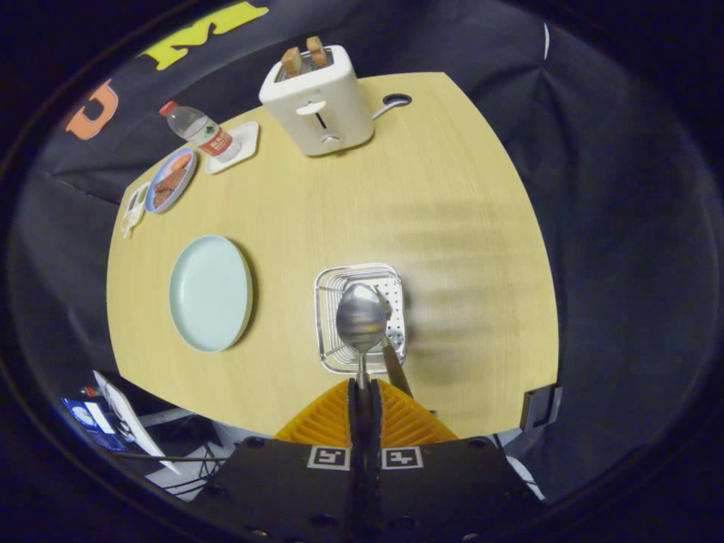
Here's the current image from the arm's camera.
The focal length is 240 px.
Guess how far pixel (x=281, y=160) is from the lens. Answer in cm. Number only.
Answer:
38.7
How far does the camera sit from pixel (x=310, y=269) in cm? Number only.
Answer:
33.4
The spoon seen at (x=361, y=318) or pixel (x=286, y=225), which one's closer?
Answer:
spoon seen at (x=361, y=318)
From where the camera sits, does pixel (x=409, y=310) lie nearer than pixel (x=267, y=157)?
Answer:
Yep.
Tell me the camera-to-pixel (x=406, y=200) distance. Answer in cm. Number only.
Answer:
32.7
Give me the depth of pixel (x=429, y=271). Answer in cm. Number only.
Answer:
30.2
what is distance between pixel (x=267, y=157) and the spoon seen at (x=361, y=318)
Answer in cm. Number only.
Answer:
41.9
